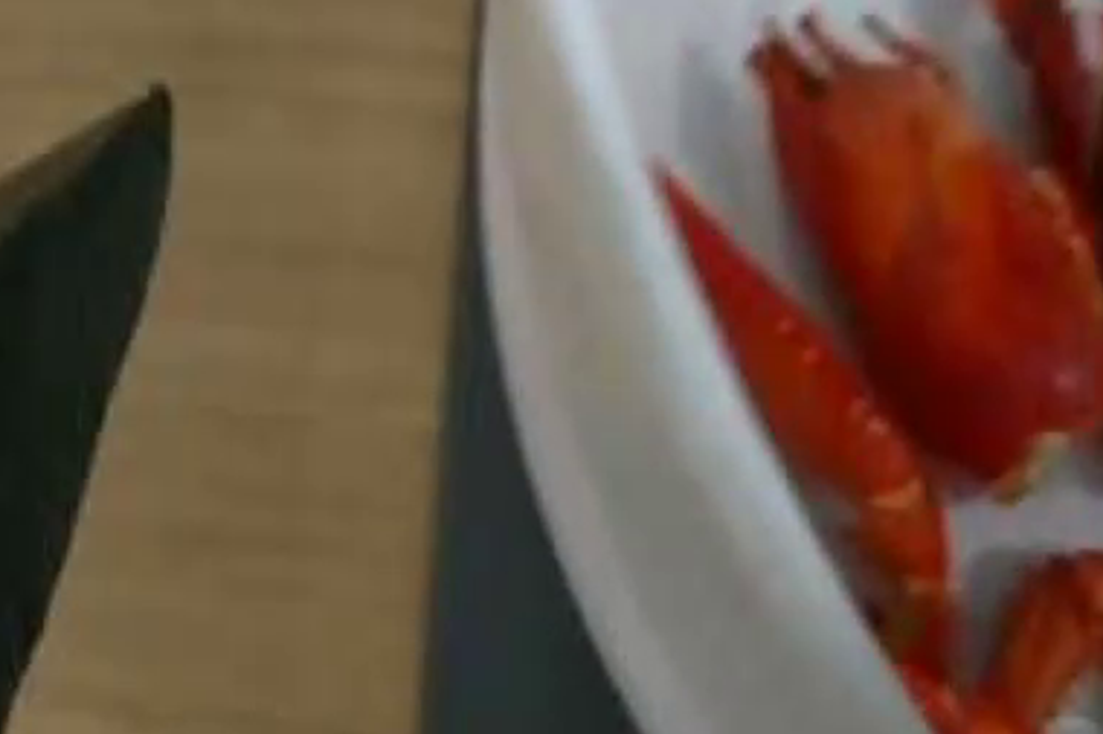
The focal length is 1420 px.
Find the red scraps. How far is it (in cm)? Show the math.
Location: (953, 268)
Endpoints: (831, 287), (1060, 180)
Size in pixels = √((1060 - 831)² + (287 - 180)²) = 253 px
Actual size ≈ 3.3 cm
Depth = focal length · actual size / size in pixels = 1420 · 3.3 / 253 = 18.5 cm
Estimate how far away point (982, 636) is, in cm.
19.5
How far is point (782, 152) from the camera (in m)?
0.199
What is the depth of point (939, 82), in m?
0.196
